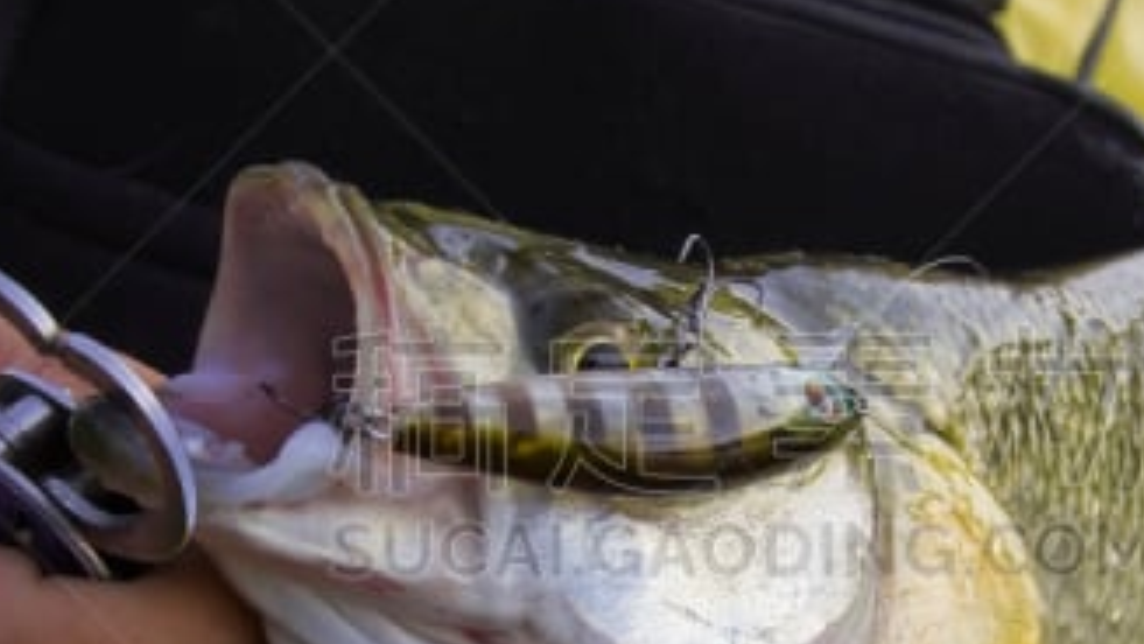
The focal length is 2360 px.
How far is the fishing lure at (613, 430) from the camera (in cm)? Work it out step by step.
Edges: (363, 427), (863, 415)
Physical size ≈ 8.0 cm
Apparent size = √((863 - 363)² + (427 - 415)²) = 500 px
Depth = focal length · physical size / apparent size = 2360 · 8.0 / 500 = 37.8 cm
